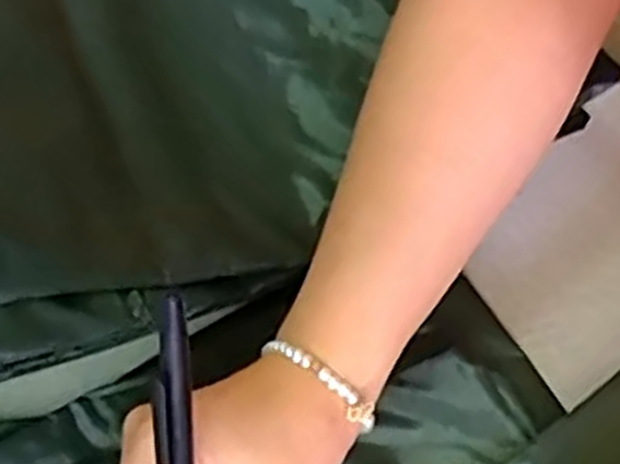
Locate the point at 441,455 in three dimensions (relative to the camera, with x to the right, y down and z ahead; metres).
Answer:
(0.053, 0.091, 0.360)

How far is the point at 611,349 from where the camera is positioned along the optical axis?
40.2 centimetres

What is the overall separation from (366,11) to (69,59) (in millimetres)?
149

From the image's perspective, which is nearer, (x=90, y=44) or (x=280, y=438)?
(x=280, y=438)

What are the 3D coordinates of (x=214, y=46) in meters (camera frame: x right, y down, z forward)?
(-0.048, -0.093, 0.431)

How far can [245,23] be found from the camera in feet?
1.44

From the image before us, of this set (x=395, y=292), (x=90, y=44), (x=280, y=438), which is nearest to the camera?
(x=280, y=438)

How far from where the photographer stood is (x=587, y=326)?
411 mm

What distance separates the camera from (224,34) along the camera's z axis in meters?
0.44

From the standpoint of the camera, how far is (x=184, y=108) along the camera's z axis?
0.41 meters

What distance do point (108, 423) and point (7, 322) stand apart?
0.07 meters

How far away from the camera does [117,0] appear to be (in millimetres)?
441

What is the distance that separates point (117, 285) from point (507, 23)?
18.3cm

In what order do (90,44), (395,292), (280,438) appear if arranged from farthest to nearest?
(90,44)
(395,292)
(280,438)

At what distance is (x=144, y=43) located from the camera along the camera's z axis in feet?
1.39

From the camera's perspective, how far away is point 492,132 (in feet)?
1.13

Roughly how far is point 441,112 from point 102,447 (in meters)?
0.20

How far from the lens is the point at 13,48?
39.7cm

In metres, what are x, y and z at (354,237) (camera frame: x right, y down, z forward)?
(0.017, 0.002, 0.345)

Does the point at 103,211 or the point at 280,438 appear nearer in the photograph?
the point at 280,438

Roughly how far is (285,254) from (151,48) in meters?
0.13

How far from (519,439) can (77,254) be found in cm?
19.1
